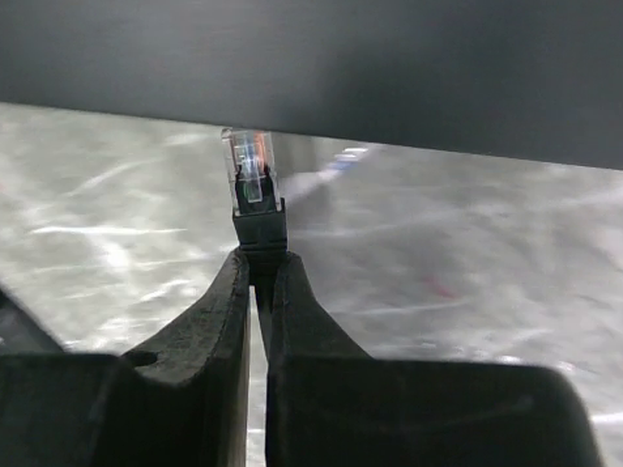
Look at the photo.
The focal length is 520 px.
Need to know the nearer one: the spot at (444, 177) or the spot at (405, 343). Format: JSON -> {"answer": "spot at (444, 177)"}
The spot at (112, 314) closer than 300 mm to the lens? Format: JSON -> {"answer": true}
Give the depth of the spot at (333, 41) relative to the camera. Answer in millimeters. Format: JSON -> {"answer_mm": 103}
